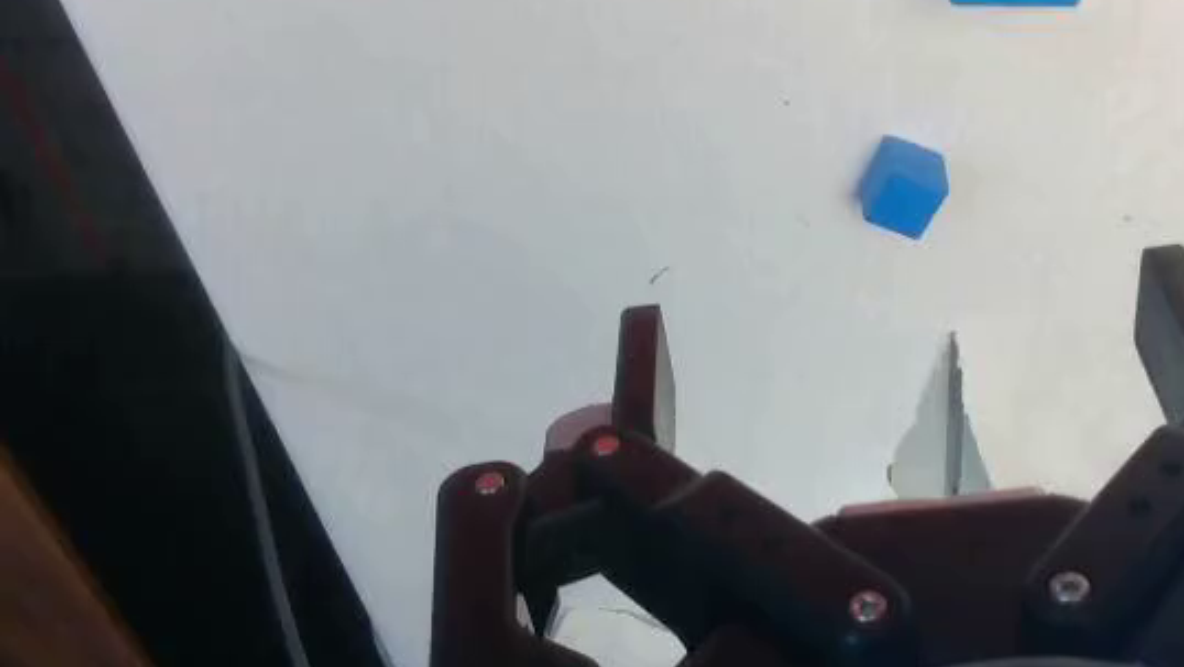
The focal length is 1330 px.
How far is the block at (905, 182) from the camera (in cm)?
58.9
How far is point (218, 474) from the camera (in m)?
1.339
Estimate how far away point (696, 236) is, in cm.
64.8
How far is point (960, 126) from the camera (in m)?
0.597
